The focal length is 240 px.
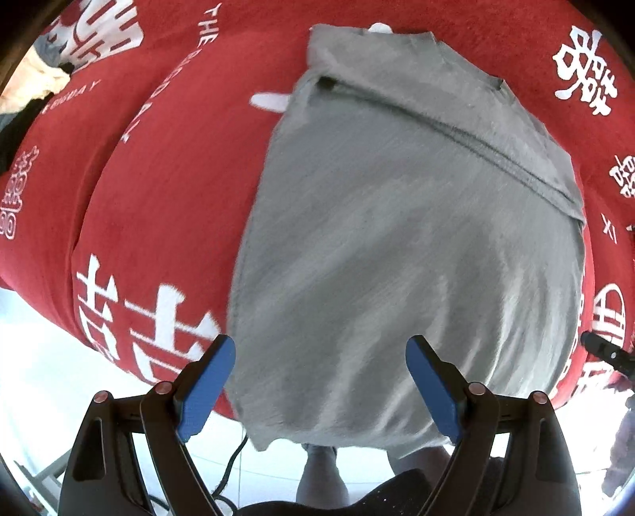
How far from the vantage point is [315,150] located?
0.175m

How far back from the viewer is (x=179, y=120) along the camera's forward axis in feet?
0.625

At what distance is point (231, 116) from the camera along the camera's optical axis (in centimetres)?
18.9

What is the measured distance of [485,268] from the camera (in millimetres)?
178

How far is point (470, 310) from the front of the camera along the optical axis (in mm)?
173

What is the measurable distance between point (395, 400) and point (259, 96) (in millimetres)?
294

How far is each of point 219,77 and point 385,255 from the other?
27.0 cm

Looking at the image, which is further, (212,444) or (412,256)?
(212,444)

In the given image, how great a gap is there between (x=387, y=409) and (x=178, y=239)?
0.690 feet

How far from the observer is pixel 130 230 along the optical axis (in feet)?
0.578

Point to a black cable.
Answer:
(229, 468)

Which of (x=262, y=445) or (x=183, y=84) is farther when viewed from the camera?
(x=183, y=84)

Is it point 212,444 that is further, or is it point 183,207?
point 212,444

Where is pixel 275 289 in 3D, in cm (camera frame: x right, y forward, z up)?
(-2.9, 16.3, -1.3)

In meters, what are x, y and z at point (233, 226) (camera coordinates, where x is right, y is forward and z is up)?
(-0.064, 0.176, 0.033)

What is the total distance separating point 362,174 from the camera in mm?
174

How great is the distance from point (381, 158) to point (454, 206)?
0.074 metres

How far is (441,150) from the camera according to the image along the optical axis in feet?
0.613
